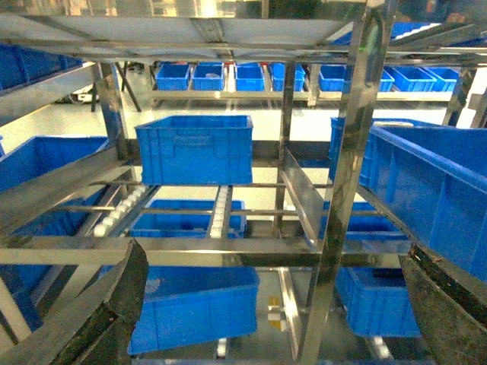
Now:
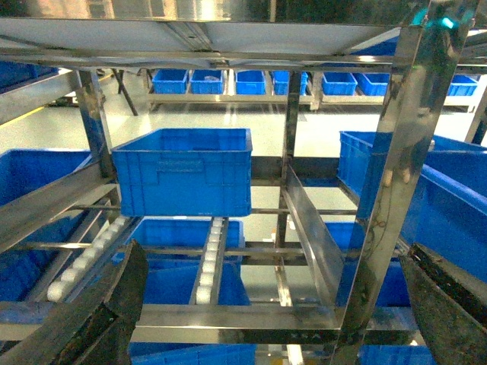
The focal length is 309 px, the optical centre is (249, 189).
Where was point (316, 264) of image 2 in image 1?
[307, 219]
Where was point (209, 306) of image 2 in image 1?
[220, 239]
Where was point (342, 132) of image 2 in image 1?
[332, 118]
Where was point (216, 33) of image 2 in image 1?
[228, 27]
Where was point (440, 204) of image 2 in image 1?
[402, 162]
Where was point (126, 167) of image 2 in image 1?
[147, 142]
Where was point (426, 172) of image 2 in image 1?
[392, 139]
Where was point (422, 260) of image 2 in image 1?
on the gripper
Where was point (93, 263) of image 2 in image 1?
[124, 216]
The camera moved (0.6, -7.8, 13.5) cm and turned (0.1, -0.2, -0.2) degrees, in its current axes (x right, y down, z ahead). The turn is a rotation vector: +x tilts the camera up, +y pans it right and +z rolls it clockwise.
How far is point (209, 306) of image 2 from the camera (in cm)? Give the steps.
Match in image 1: (220, 239)
Lens distortion: small
Corrected for the turn = (220, 239) rotated by (-0.1, 0.2, 0.2) degrees = (221, 239)
Shift in y = 239 - 306 = -67 px
Pixels from centre = 239 - 189 = 50 px
Depth = (focal length * move down - pixels from centre * move ahead) / shift = (309 * (-7.8) - 50 * 13.5) / (-67) = (-2410.2 - 675) / (-67) = -3085.2 / (-67) = 46.0 cm
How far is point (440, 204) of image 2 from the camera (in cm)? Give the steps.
Match in image 1: (402, 162)
Lens distortion: small
Corrected for the turn = (402, 162) rotated by (-0.1, 0.2, 0.2) degrees = (403, 163)
Shift in y = 163 - 204 = -41 px
Pixels from centre = 163 - 189 = -26 px
Depth = (focal length * move down - pixels from centre * move ahead) / shift = (309 * (-7.8) - (-26) * 13.5) / (-41) = (-2410.2 - (-351)) / (-41) = -2059.2 / (-41) = 50.2 cm
